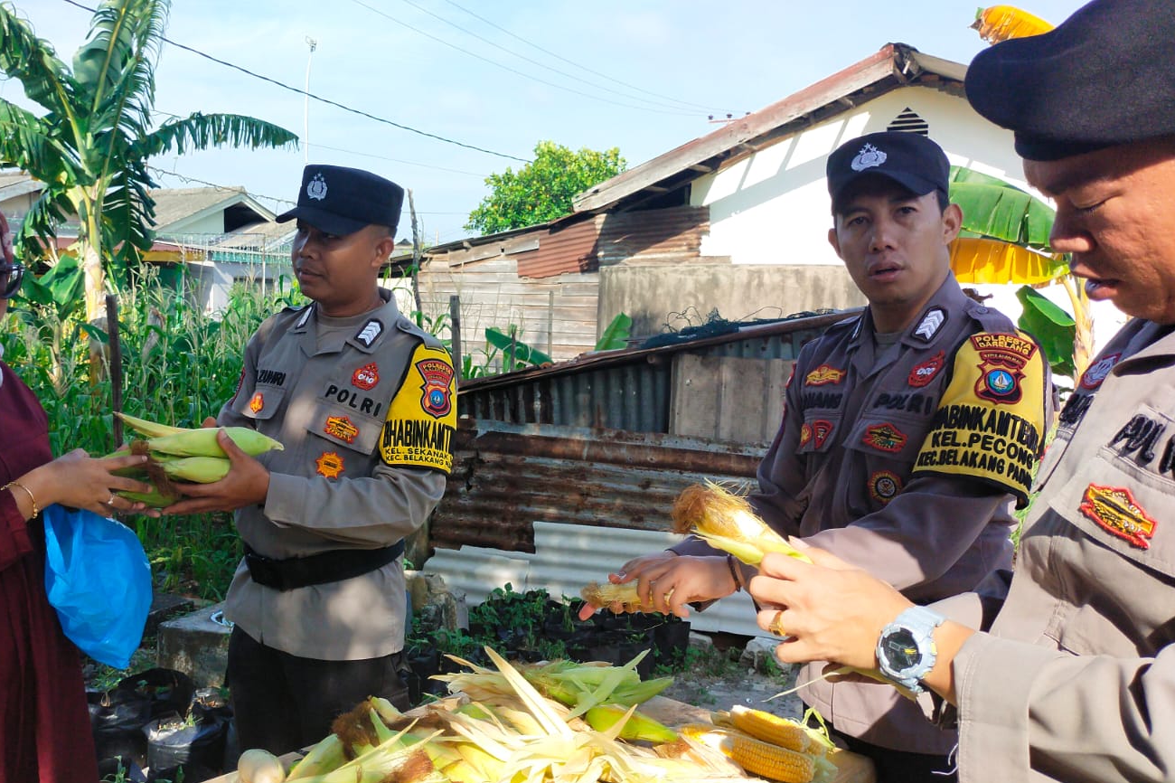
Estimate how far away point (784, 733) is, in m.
2.029
